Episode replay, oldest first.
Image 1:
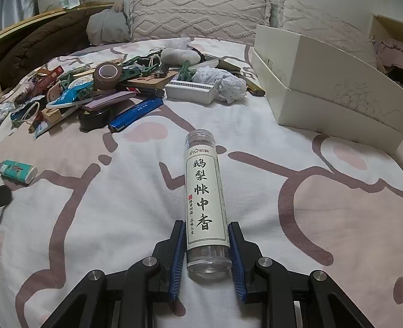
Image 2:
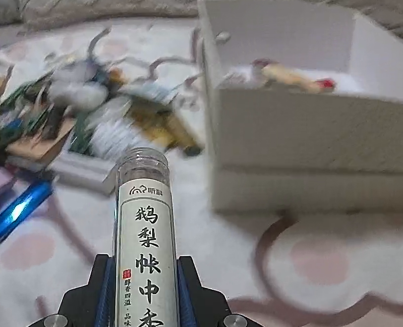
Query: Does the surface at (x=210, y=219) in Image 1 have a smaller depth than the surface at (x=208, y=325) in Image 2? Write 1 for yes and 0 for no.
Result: 0
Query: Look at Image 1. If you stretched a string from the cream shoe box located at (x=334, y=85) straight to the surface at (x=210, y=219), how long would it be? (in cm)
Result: 20.6
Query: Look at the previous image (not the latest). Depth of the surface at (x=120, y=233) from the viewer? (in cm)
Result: 9.4
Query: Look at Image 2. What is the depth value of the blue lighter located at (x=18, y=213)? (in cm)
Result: 23.5
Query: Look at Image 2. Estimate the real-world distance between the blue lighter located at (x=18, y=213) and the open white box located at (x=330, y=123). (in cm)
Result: 26.6
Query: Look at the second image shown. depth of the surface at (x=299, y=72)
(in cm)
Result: 46.6
